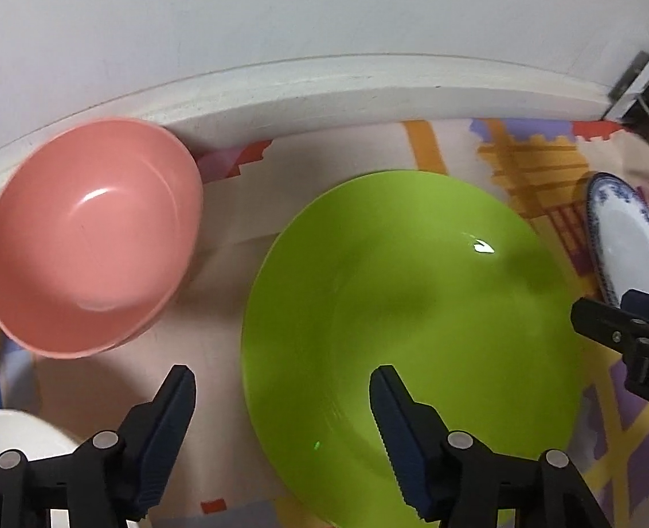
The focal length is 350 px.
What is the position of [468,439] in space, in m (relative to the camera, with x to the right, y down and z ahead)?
(0.037, 0.043, 0.075)

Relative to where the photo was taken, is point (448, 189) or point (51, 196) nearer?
point (51, 196)

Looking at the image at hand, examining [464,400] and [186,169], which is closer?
[186,169]

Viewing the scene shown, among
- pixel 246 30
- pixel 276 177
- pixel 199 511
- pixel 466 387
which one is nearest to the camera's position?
pixel 199 511

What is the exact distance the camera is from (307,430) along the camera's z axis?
150mm

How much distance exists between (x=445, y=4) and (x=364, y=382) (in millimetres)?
236

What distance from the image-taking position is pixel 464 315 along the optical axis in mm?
194

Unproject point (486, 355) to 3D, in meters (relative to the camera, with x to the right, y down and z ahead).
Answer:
(0.097, 0.052, 0.188)

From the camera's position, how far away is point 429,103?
0.24 metres

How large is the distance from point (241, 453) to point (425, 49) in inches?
10.81

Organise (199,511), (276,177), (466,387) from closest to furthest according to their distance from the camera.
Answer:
1. (199,511)
2. (466,387)
3. (276,177)

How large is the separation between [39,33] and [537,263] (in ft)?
1.03

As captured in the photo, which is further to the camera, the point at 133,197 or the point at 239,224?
the point at 239,224

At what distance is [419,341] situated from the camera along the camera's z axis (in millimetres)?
184

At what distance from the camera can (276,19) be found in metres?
0.16

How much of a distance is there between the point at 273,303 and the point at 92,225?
0.11 metres

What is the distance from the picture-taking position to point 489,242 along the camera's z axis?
0.689 ft

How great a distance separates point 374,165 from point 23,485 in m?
0.24

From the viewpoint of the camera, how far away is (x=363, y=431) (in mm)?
161

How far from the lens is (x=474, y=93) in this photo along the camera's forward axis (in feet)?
0.80

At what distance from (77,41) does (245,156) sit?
0.12 m

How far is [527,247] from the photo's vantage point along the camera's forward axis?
0.682 ft

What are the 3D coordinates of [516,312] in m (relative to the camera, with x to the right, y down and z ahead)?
(0.124, 0.029, 0.200)
